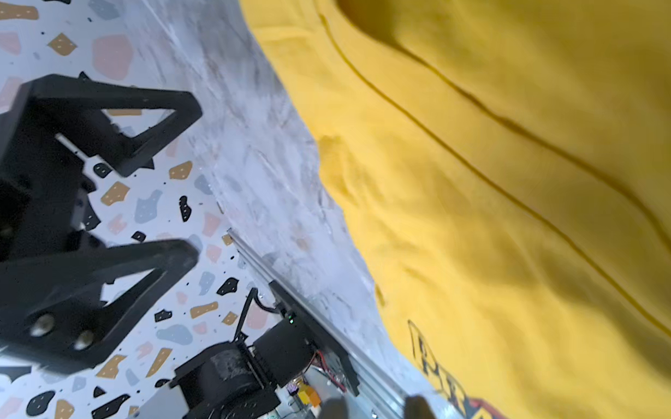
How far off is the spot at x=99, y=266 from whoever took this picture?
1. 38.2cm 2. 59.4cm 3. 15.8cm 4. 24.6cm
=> 3
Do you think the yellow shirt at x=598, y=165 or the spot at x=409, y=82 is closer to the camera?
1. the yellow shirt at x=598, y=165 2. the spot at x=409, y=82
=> 1
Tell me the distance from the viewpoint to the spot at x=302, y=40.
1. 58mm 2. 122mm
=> 2
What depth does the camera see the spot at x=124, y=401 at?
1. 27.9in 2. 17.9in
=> 1
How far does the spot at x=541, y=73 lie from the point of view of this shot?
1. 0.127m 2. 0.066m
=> 2
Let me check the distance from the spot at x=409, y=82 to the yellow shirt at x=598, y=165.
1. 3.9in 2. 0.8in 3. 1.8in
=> 3
